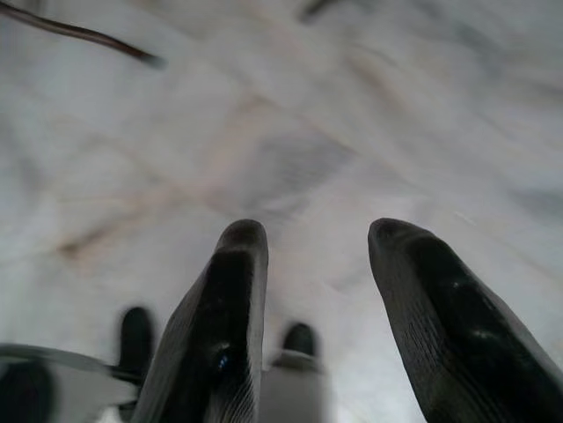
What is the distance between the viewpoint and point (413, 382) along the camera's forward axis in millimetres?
78

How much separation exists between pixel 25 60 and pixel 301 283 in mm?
858

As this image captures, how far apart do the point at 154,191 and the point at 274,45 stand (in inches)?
17.20

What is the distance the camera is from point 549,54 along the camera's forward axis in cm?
81.4

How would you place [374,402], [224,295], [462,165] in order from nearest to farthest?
1. [224,295]
2. [374,402]
3. [462,165]

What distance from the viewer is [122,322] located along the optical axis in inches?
20.68

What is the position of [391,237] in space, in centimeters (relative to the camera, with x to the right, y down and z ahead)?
(2.7, 0.7, 8.6)

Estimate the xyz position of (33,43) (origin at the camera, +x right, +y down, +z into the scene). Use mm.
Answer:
(-611, -411, 878)

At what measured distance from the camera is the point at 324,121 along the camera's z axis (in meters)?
0.796

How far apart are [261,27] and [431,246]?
88.7 centimetres

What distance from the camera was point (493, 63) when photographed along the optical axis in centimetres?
81.5

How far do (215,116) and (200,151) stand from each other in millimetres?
87

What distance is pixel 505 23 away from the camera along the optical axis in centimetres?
82.8

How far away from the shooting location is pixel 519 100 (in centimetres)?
80.4

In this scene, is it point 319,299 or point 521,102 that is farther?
point 521,102

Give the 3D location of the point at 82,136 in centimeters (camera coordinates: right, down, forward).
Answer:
(-45.9, -17.1, 82.0)

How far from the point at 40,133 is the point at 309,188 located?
0.641m

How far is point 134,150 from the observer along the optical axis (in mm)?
805

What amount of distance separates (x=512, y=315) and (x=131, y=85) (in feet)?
3.014

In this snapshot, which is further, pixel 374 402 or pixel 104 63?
pixel 104 63

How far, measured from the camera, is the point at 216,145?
79.5 cm

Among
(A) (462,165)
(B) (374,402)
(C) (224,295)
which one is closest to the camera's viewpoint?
(C) (224,295)

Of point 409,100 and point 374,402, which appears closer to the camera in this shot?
point 374,402
